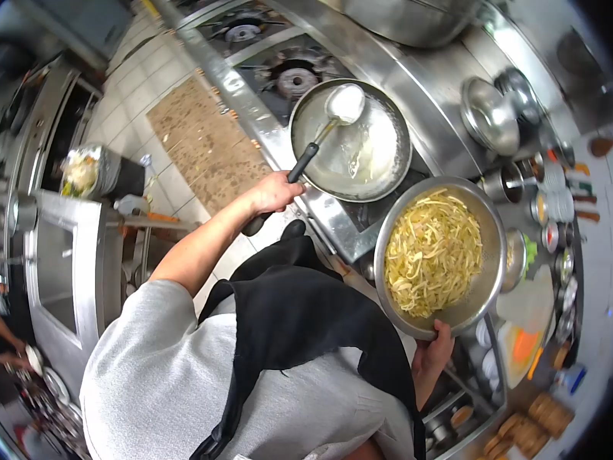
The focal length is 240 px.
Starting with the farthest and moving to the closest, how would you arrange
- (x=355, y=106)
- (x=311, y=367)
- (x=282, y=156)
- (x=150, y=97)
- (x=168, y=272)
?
(x=150, y=97) > (x=282, y=156) > (x=355, y=106) > (x=168, y=272) > (x=311, y=367)

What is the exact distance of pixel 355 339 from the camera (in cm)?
20.1

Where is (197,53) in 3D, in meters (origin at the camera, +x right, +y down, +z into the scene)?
(-0.406, -0.692, 0.652)

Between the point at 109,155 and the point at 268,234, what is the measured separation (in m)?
1.062

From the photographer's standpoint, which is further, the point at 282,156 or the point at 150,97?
the point at 150,97

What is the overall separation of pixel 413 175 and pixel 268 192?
47.3 centimetres

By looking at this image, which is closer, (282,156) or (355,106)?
(355,106)

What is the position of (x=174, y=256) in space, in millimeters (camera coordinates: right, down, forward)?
(-204, 42, 324)

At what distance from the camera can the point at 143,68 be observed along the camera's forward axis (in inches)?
49.43

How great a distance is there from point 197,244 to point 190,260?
0.088ft

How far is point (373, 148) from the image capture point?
55.3 centimetres

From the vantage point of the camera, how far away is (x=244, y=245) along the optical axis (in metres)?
1.369

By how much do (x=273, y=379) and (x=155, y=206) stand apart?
60.69 inches

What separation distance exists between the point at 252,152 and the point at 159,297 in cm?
129.1

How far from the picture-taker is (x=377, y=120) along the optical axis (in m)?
0.525

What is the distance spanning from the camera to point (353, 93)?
442 millimetres

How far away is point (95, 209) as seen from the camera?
0.478 m

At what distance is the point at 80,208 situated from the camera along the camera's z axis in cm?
47.4

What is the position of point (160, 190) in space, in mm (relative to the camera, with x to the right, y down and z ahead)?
(-972, -271, 1352)

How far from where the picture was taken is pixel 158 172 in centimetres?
132.6

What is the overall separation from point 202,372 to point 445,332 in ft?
1.280

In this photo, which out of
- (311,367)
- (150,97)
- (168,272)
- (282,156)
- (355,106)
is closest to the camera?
(311,367)
